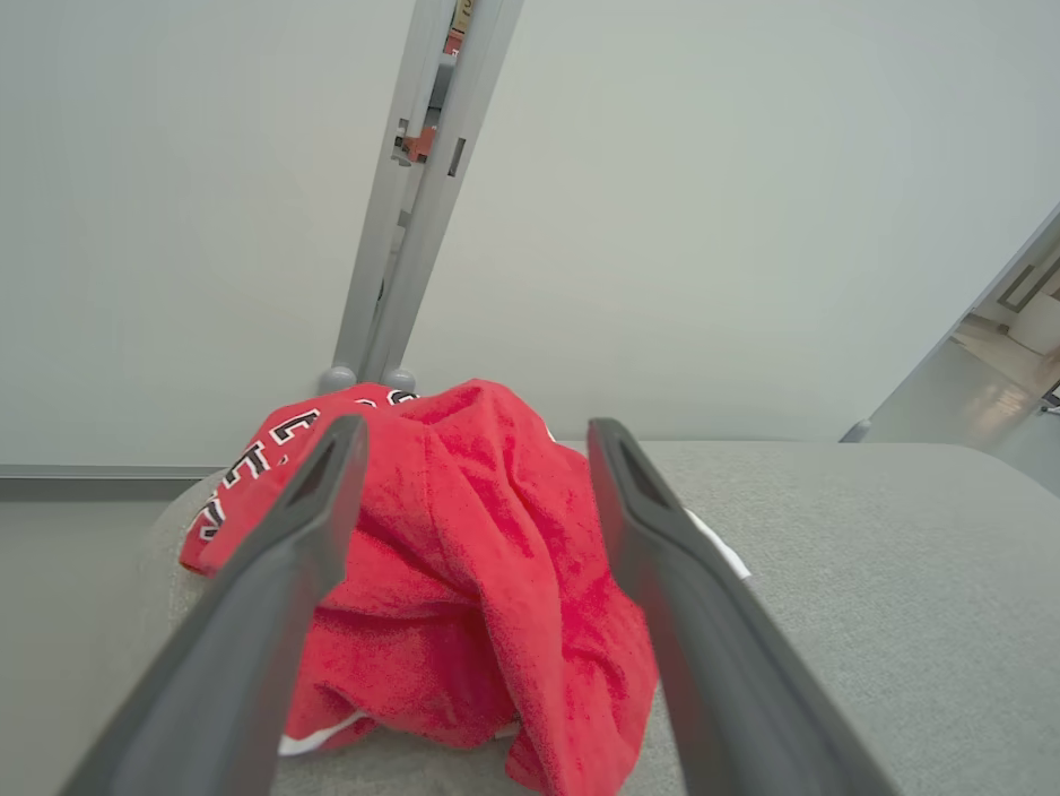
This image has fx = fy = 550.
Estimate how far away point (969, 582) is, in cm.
42.2
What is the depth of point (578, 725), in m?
0.182
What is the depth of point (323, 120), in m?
0.460
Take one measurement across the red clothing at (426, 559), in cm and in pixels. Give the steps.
Actual span ≈ 12.3 cm
Edge pixels: (400, 729), (454, 387)
Span in pixels = √((454 − 400)² + (729 − 387)²) = 346 px
